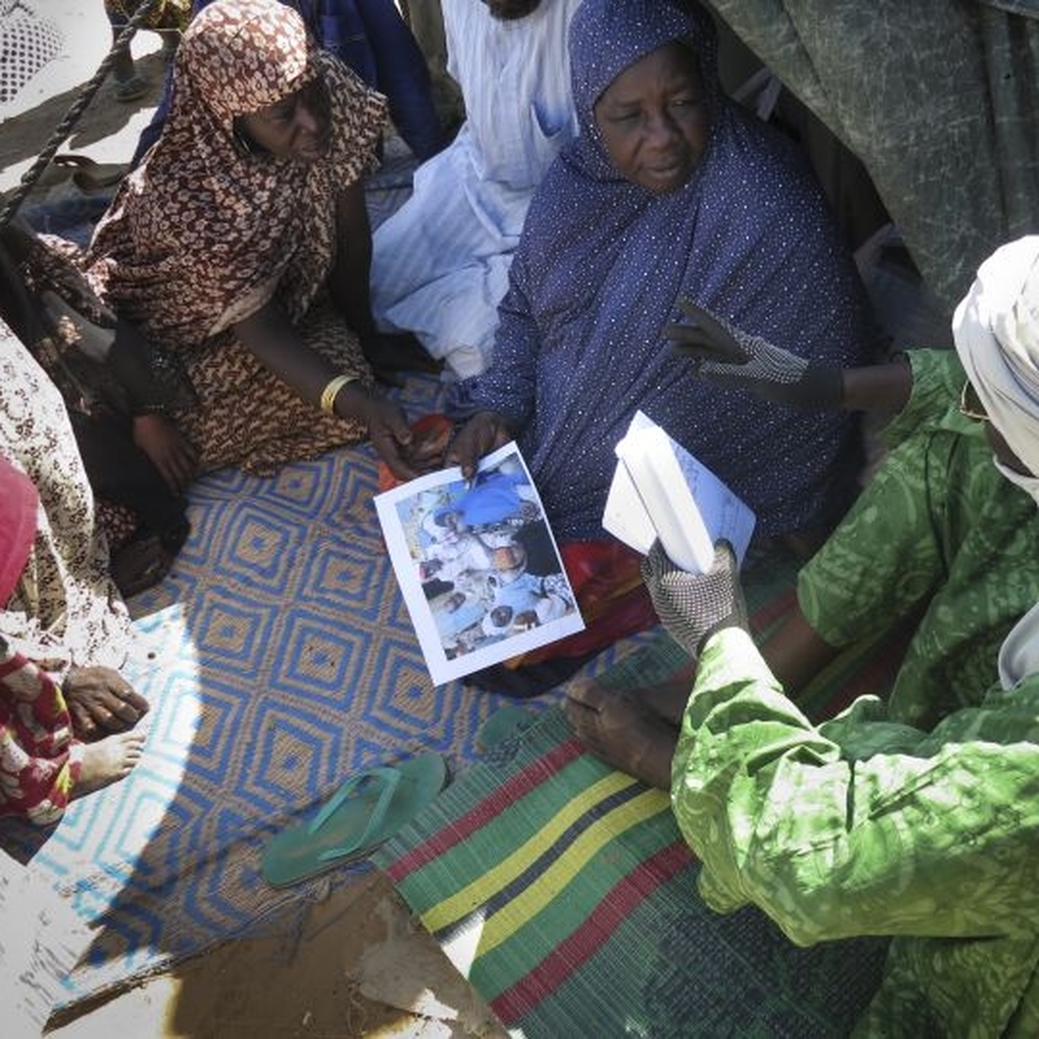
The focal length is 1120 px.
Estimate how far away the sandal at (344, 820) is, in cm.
238.5
